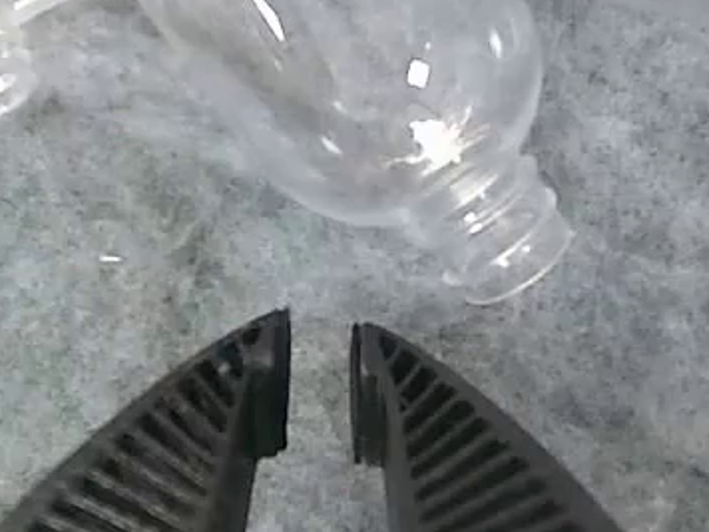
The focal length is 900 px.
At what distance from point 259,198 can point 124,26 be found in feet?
0.122

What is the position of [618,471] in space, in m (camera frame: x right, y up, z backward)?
(0.041, -0.032, -0.142)

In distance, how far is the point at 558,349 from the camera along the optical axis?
0.472ft

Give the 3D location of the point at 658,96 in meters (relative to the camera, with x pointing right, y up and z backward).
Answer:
(0.050, 0.028, -0.146)

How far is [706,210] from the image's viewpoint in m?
0.144

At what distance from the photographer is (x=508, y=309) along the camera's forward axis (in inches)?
5.70

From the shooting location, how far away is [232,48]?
15.0 cm

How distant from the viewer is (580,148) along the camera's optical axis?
0.479 feet

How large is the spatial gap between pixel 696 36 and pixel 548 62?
0.025 meters

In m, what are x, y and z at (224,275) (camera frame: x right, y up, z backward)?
(-0.021, -0.002, -0.147)

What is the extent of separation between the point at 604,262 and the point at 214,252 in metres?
0.063

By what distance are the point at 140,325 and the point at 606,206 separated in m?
0.078

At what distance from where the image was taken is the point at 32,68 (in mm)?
150

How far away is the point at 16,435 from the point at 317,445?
0.156 feet

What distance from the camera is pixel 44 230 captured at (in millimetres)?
149

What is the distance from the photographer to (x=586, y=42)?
0.147 meters

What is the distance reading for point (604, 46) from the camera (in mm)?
147

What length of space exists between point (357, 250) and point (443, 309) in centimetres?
1.7
